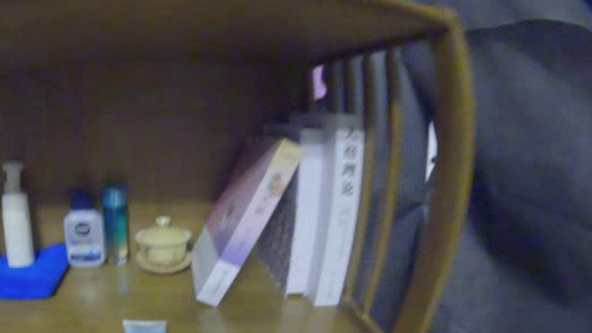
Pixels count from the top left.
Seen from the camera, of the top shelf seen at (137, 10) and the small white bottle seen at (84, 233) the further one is the small white bottle.
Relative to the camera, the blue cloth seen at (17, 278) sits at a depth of 34.7 cm.
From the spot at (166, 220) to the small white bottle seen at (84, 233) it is 12.7 cm.
